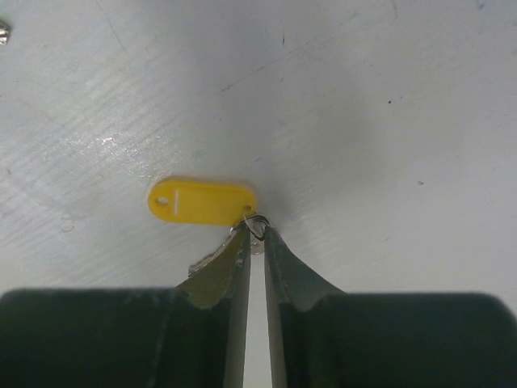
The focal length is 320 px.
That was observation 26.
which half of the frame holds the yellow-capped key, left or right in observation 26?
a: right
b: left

b: left

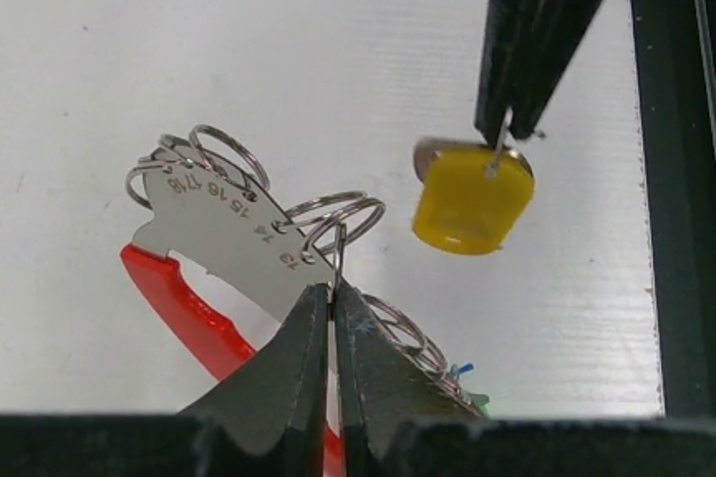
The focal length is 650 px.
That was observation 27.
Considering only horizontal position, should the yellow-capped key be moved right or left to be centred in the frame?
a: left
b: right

a: left

